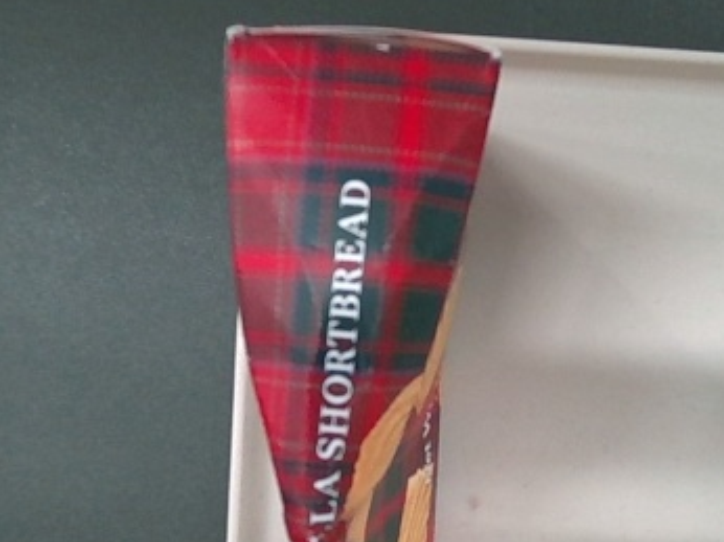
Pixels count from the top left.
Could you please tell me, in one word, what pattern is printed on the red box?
Tartan
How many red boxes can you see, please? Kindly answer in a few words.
Just one
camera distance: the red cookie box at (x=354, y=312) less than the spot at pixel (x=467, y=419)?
Yes.
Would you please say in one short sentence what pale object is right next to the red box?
A white tray-like object is next to the red box.
